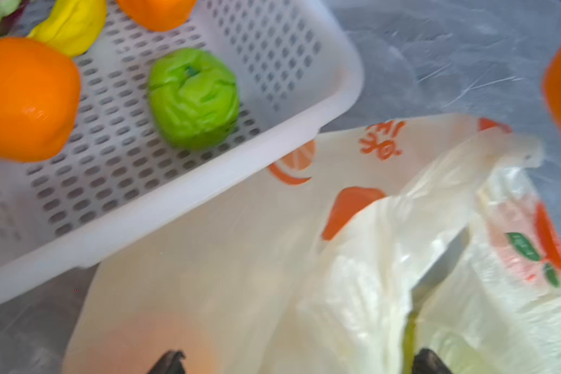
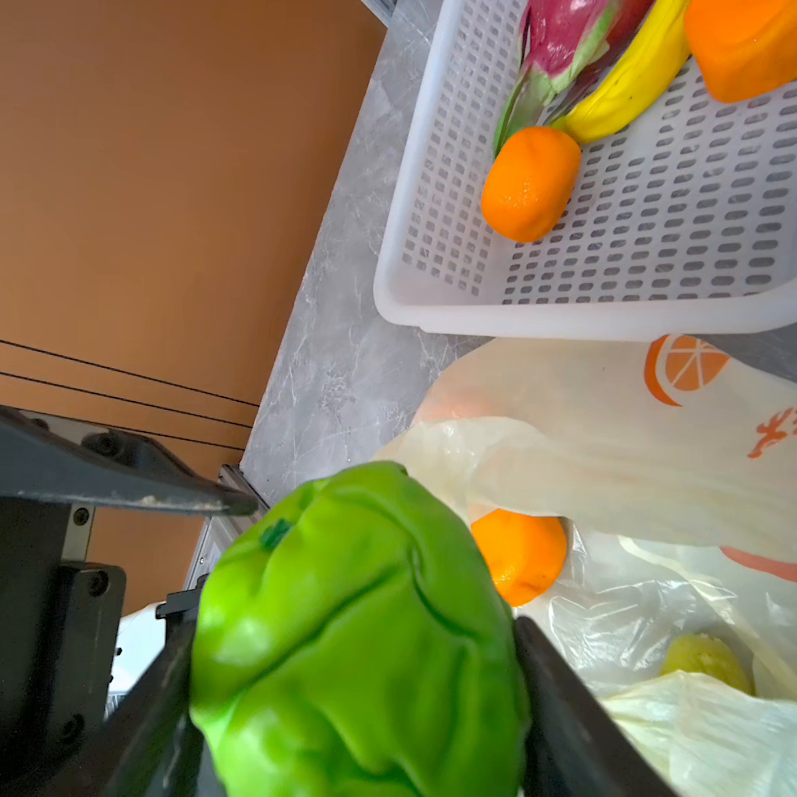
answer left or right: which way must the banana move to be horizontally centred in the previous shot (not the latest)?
right
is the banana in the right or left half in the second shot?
right
